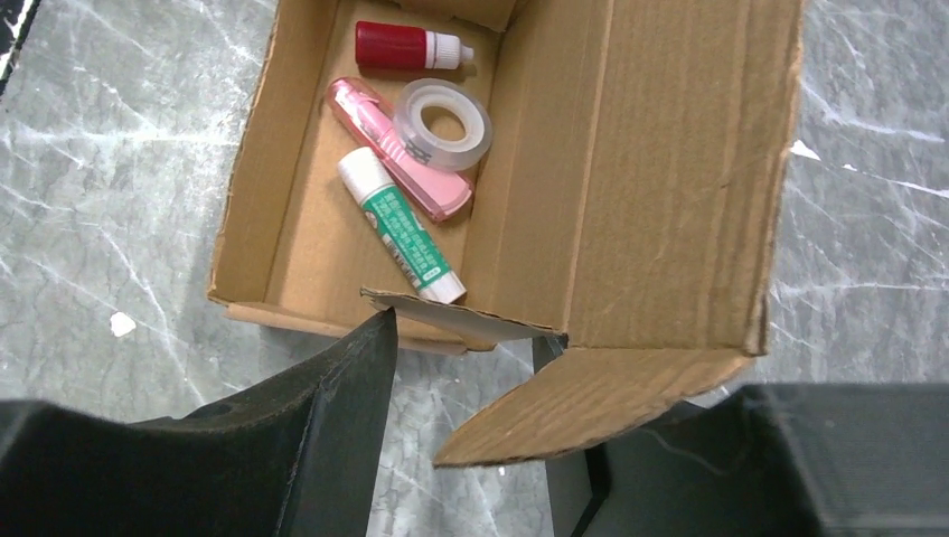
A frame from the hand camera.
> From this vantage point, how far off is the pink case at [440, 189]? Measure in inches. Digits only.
9.1
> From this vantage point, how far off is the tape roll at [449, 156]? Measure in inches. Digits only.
9.1
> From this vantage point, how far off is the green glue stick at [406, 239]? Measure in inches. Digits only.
8.6
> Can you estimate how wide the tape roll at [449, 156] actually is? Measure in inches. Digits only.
1.9
